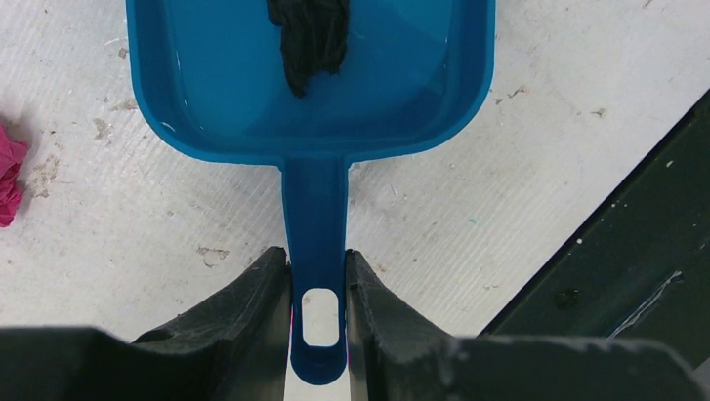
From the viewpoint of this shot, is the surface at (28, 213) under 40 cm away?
Yes.

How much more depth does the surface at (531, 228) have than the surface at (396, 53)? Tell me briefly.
Around 6 cm, I think.

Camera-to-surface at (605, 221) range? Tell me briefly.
Roughly 23 cm from the viewpoint.

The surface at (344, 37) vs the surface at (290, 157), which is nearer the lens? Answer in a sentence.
The surface at (290, 157) is closer to the camera.

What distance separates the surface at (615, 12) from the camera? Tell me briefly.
Approximately 19 cm.

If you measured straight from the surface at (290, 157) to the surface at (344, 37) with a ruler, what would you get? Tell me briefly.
About 5 cm, straight-line.

